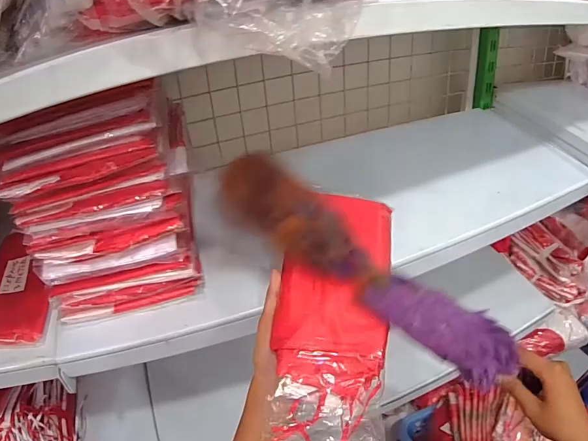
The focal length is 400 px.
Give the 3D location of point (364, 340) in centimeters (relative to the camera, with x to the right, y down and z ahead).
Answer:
(6.2, 11.4, 36.3)

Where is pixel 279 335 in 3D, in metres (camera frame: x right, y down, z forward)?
(-0.016, 0.110, 0.376)

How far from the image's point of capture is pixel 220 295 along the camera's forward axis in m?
0.47

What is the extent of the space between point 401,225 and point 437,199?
82 mm

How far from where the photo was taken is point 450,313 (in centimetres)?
35.4

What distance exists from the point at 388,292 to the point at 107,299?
31.4cm

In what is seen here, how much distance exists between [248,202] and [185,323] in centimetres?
16.2

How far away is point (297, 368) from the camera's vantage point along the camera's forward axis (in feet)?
1.13

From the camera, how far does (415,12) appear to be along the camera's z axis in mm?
289

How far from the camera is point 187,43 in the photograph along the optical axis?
0.25 meters

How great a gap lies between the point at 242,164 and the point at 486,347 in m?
0.29

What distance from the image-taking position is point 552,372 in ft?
1.00

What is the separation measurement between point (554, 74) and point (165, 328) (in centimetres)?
112.8

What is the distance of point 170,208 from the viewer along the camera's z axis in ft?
1.33

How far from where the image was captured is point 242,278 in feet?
1.59

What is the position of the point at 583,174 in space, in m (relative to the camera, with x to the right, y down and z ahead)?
(0.501, -0.068, 0.568)

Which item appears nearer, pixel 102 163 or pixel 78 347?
pixel 102 163

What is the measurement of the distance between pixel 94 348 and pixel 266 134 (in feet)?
1.58

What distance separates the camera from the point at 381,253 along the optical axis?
1.425ft
